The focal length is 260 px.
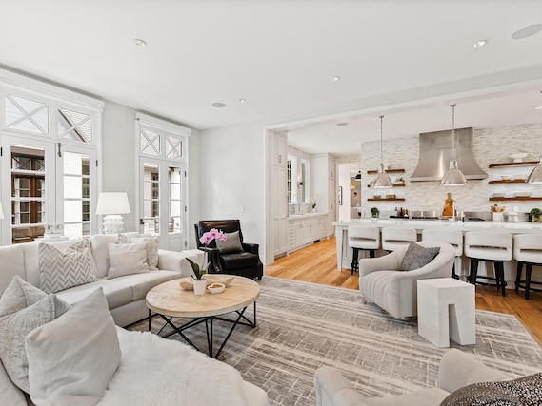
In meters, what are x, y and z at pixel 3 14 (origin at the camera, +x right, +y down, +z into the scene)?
(-2.30, -1.62, 2.29)

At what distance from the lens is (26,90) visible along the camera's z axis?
11.1 feet

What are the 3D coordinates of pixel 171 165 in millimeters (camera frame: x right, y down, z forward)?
(-2029, -762, 5441)

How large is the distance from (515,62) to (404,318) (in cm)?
319

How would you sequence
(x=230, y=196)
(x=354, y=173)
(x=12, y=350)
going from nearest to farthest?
(x=12, y=350)
(x=230, y=196)
(x=354, y=173)

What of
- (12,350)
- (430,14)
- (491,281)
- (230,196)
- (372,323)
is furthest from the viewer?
(230,196)

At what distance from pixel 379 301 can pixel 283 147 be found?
12.5 ft

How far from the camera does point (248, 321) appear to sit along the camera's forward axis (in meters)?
2.68

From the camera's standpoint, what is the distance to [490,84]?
10.9ft

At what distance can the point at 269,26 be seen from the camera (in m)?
2.44

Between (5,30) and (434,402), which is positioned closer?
(434,402)

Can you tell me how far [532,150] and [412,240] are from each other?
13.7 ft

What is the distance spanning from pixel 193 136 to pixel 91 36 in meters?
3.31

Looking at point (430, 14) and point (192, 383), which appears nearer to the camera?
point (192, 383)

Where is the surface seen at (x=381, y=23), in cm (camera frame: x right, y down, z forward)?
(100, -163, 239)

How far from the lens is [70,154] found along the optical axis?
385cm

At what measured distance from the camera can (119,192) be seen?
4159 mm

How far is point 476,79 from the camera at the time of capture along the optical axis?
11.1 ft

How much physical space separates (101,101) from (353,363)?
4776 mm

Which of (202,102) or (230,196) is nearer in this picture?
(202,102)

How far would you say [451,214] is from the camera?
556 centimetres

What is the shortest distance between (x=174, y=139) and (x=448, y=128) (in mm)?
5954

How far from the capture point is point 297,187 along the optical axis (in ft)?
26.4
